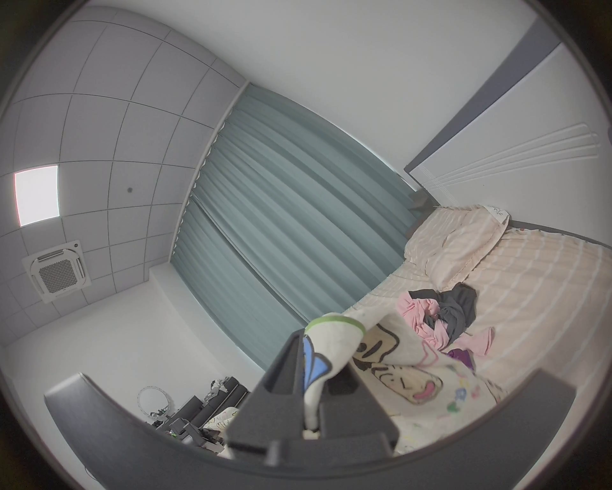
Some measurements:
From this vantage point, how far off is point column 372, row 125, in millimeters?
832 mm
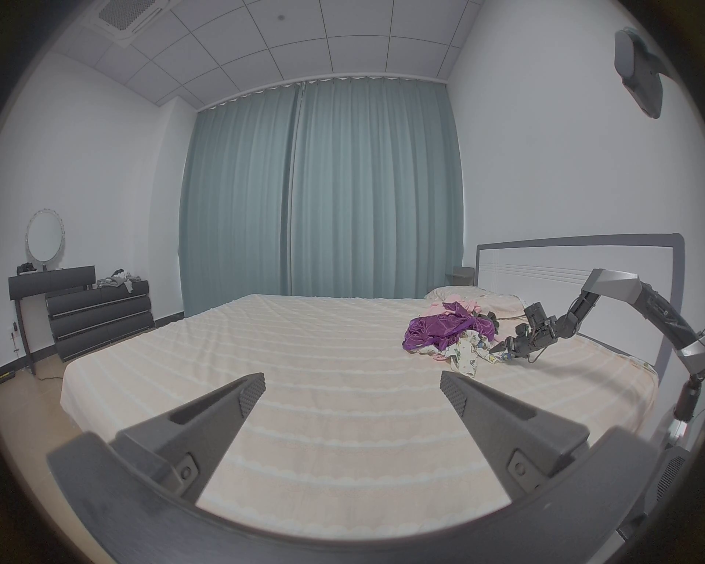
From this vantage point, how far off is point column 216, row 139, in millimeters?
1696 mm
